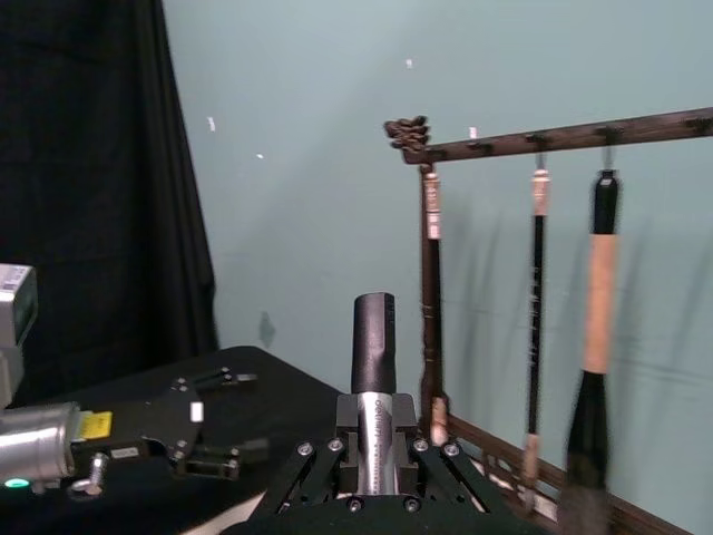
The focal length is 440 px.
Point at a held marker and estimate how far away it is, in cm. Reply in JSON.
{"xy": [373, 332], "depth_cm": 17.2}
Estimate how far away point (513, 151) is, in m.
0.30
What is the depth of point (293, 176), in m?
0.69
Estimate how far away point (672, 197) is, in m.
0.32
